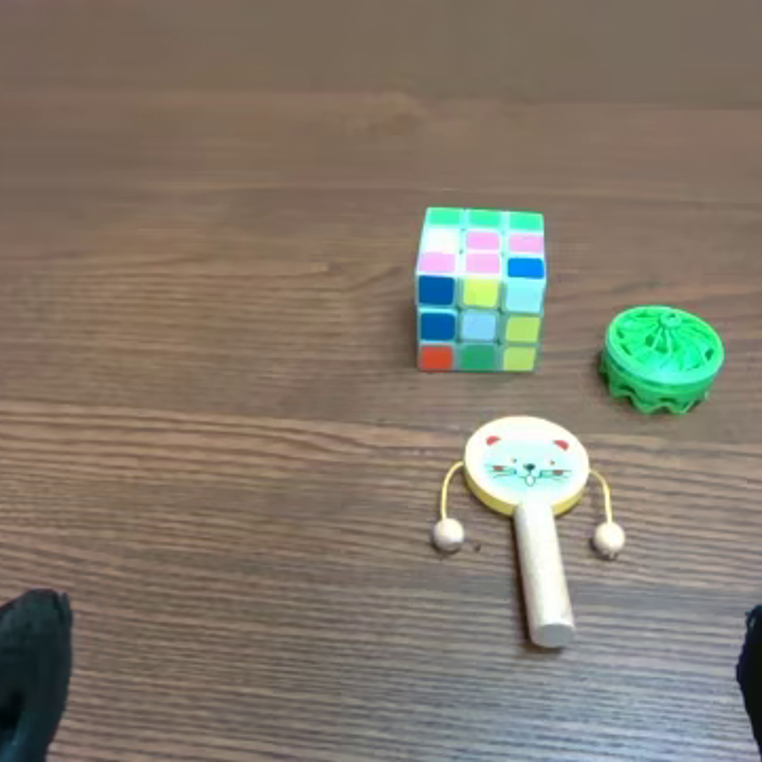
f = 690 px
Q: Determine whether the green round toy is narrower than 2 cm. Answer yes or no.
A: no
Q: If I drew a straight line from the pastel puzzle cube at (483, 286) to the small cat-face rattle drum at (530, 492), how long would it be?
A: Around 9 cm.
Q: Could you estimate how far the small cat-face rattle drum is from the camera?
A: I'd say 27 cm.
